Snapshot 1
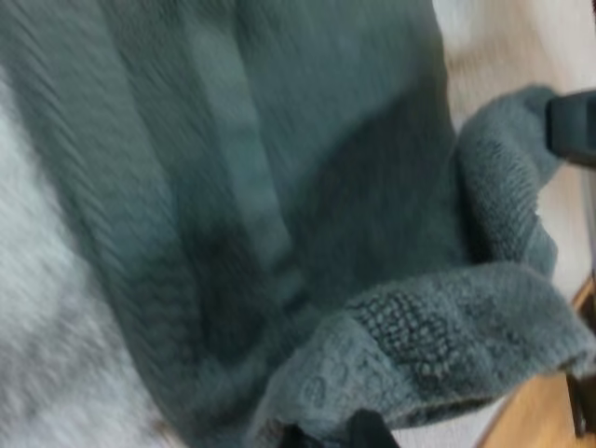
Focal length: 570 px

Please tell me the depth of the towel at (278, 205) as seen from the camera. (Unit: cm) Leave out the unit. 14.0
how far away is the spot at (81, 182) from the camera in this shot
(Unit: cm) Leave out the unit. 10.5
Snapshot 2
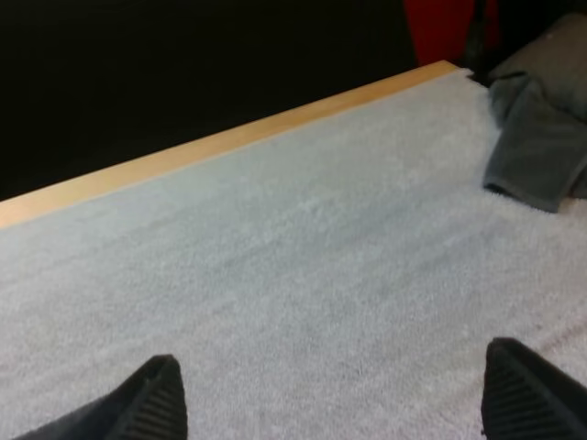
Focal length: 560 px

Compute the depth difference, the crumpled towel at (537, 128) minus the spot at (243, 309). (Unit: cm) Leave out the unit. 20.0
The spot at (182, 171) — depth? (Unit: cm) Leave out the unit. 54.8
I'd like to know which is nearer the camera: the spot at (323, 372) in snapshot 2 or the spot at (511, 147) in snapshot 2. spot at (323, 372) in snapshot 2
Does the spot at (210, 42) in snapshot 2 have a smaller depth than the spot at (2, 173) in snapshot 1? no
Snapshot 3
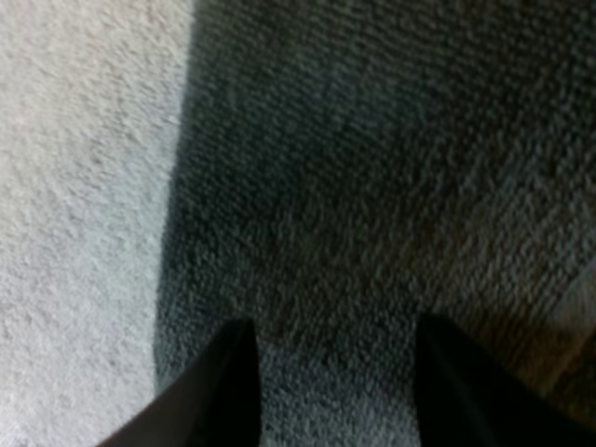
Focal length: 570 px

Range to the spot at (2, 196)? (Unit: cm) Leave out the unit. 18.6
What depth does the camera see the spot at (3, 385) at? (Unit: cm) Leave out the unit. 20.1
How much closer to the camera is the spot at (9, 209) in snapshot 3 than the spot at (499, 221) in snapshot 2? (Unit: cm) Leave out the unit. 35.7
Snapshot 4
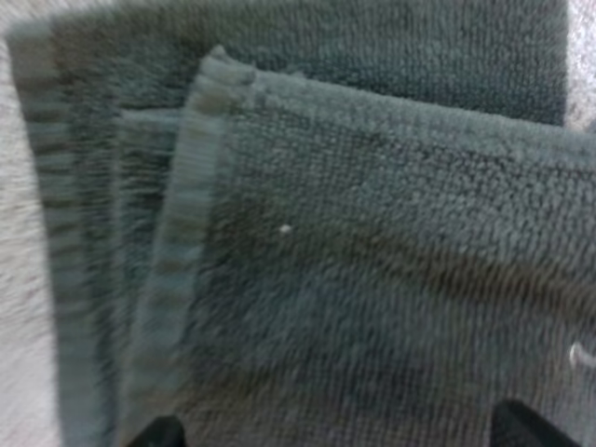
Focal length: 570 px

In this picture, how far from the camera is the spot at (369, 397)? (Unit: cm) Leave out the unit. 12.2
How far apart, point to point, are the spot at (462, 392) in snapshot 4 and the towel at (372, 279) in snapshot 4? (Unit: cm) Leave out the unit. 3.0
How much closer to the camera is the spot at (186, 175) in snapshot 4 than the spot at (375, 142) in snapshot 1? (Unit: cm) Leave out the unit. 4.3
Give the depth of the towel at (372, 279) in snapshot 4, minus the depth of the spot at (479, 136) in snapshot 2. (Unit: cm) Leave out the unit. -51.6
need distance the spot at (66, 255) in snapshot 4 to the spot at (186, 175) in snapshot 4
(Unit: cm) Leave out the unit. 7.4
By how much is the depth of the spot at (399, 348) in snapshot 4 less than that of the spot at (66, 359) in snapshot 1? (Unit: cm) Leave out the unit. 3.1
